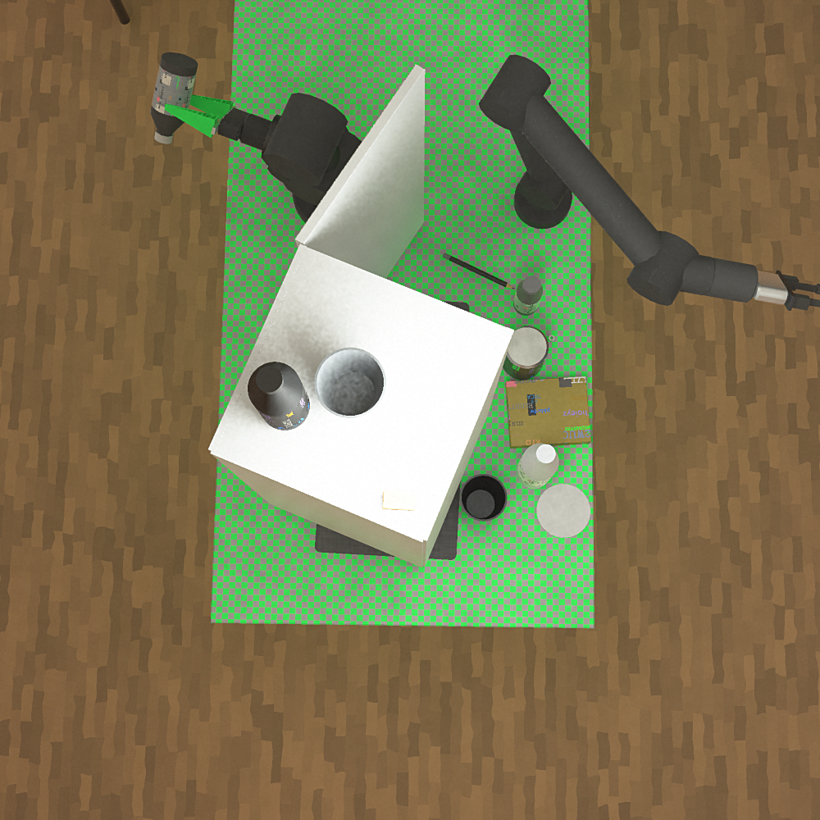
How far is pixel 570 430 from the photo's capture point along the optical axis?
2.259m

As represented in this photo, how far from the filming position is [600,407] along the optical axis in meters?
3.149

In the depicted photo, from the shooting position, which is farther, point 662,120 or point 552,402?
point 662,120

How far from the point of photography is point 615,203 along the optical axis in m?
1.964

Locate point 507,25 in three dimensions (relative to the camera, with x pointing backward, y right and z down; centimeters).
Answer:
(-241.4, 18.1, -70.9)

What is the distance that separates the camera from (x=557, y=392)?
2270 millimetres

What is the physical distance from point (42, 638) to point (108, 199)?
3.536 ft

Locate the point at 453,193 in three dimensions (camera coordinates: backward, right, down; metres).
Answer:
(-2.361, 0.079, -0.390)

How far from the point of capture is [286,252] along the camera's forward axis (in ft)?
7.695

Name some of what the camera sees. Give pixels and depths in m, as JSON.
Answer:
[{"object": "cup", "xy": [483, 497], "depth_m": 2.265}, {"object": "bottle", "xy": [537, 466], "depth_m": 2.097}]

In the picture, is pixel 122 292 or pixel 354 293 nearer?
pixel 354 293

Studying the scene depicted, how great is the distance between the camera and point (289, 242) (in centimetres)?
234.8

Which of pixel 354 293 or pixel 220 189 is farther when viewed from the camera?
pixel 220 189

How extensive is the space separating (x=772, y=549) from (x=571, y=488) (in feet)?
3.357

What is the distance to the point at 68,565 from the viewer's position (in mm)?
3096

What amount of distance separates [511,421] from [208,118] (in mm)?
720

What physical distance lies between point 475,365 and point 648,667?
161.9cm

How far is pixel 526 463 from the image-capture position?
212.7 cm
